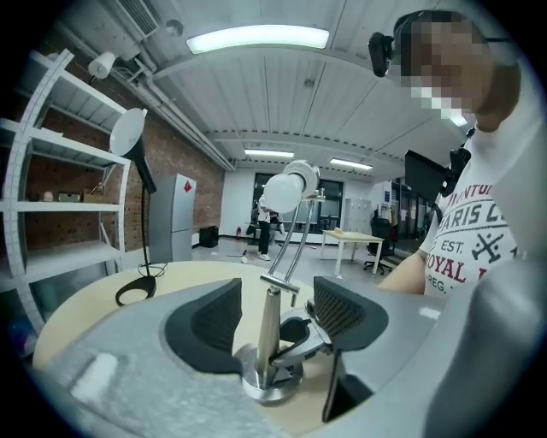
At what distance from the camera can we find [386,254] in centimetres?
200.8

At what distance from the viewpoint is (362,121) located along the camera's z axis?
5.455ft

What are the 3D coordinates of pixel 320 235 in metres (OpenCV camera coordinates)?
(1.631, 0.662, 4.360)

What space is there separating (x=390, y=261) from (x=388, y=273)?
915 mm

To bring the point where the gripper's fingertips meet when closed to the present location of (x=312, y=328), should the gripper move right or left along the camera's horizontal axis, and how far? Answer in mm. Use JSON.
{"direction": "right", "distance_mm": 62}

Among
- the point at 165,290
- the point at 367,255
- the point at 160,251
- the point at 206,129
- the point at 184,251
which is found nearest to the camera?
the point at 165,290

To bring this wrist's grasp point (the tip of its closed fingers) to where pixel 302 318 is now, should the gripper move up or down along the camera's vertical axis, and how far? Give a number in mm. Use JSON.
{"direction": "down", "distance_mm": 147}

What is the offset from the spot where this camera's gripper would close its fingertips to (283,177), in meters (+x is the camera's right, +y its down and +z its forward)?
(0.003, -0.100, 0.037)

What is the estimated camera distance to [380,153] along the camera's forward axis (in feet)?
8.021

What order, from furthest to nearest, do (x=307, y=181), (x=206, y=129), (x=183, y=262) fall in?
(x=206, y=129), (x=183, y=262), (x=307, y=181)

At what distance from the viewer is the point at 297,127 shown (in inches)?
86.99

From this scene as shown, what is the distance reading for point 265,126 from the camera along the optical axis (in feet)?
7.494

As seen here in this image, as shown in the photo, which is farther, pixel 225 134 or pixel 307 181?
pixel 225 134

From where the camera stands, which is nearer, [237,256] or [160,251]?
[160,251]

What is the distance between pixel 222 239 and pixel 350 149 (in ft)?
14.507

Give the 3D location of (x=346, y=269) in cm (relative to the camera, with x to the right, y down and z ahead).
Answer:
(150.9, 108.2, 235.8)

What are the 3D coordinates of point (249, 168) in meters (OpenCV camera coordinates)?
(-0.878, -1.716, 4.406)

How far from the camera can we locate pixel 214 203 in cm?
375.9

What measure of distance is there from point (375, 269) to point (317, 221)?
2.671 meters

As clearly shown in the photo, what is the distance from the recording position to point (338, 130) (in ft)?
6.814

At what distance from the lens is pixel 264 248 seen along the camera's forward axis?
2.831m

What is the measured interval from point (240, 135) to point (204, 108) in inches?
37.56

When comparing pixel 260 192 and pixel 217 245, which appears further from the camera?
pixel 260 192

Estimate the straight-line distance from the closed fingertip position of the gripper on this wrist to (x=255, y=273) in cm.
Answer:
62.0

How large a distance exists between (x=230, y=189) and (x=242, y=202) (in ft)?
2.087

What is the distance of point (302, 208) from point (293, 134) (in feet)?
8.244

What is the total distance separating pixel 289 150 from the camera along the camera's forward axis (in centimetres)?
327.6
